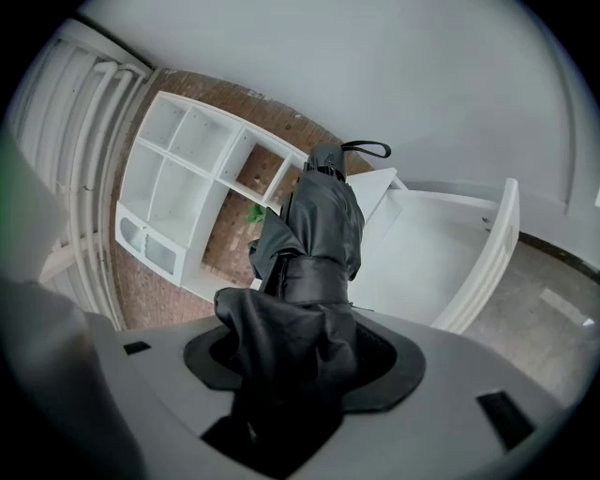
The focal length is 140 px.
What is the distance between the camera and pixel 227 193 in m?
0.889

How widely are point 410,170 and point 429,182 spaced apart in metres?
0.137

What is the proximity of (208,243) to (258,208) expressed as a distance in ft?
1.822

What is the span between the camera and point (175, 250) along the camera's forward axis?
2.123 ft

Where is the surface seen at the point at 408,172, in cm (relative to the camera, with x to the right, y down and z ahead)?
(65.4, -41.1, 70.5)

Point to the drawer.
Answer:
[492,253]

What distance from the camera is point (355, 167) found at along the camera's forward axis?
91.7 centimetres

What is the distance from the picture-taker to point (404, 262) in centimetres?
29.1

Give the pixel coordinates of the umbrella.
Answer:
(320,225)

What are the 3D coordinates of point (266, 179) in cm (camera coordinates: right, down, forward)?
(-23.4, -40.1, 88.7)

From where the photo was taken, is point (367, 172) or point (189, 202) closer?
point (367, 172)

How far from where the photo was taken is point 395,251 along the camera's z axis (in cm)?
32.9

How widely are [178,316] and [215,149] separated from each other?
1.812 m

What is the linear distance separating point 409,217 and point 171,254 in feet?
3.684

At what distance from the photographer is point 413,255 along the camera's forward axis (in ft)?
0.904

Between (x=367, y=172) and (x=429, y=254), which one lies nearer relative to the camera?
(x=429, y=254)

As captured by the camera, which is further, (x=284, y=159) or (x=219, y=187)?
(x=284, y=159)

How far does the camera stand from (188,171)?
744 mm

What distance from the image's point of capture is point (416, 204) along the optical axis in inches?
10.82
